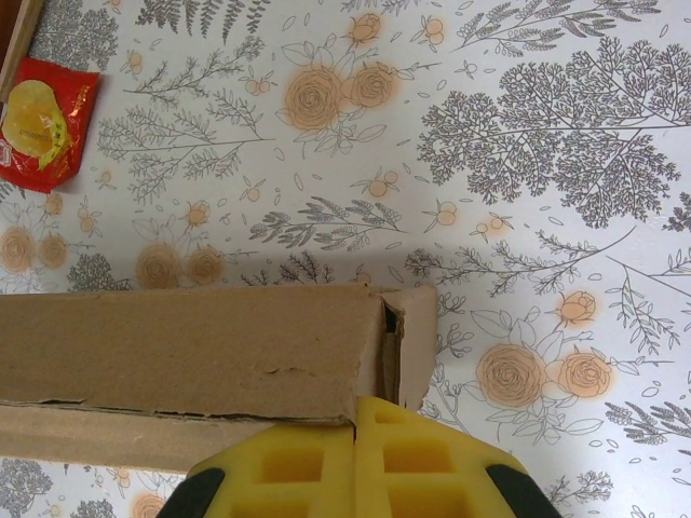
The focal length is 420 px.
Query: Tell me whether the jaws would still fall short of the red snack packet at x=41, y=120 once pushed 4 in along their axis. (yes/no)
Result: yes
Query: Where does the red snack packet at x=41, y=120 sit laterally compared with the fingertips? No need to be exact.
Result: 24 cm to the left
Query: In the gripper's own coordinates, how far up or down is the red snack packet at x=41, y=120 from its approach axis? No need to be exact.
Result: 3 cm up
